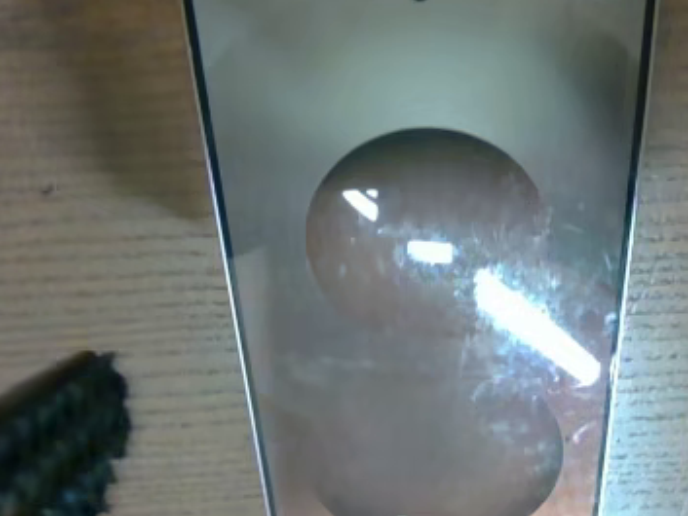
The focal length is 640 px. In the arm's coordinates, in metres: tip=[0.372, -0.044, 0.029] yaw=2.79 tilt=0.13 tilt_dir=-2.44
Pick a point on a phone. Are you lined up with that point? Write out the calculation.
Phone: pixel (423, 80)
Where the gripper would land: (420, 279)
Gap right in the image ≈ 0.000 m
Gap up in the image ≈ 0.040 m
Image right, in the arm's axes = (cos(yaw), sin(yaw)) = (cos(2.79), sin(2.79)) = (-0.939, 0.344)
Image up, in the arm's axes = (-sin(yaw), cos(yaw)) = (-0.344, -0.939)
Move = gap right · image right + gap up · image up = 0.000 · (-0.939, 0.344) + 0.040 · (-0.344, -0.939) = (-0.014, -0.038) m
New position = tip + move = (0.372, -0.044) + (-0.014, -0.038) = (0.358, -0.082) m
Length of the move = √((-0.014)² + (-0.038)²) = 0.040 m
Lined up (within 0.02 m)? 0.040 ≥ 0.02, so no
